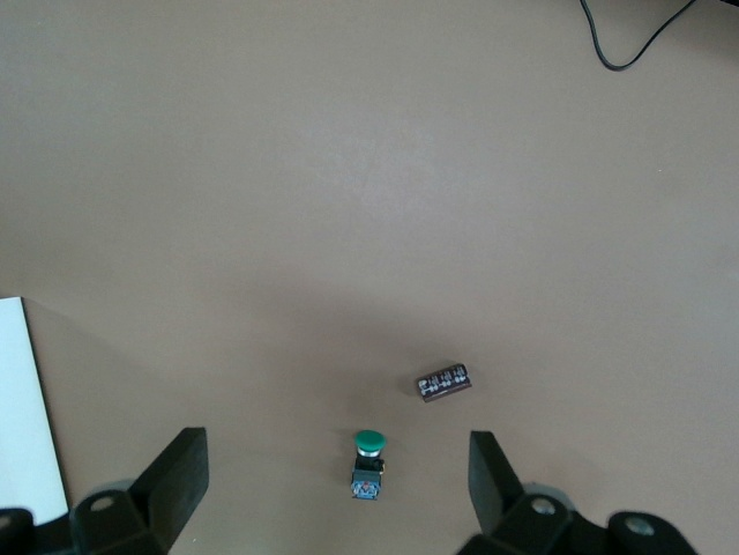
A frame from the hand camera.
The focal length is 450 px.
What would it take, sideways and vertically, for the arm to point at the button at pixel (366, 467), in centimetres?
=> 0.7 centimetres to the right; 22.0 centimetres down.
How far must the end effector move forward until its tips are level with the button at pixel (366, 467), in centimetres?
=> About 37.0 centimetres.
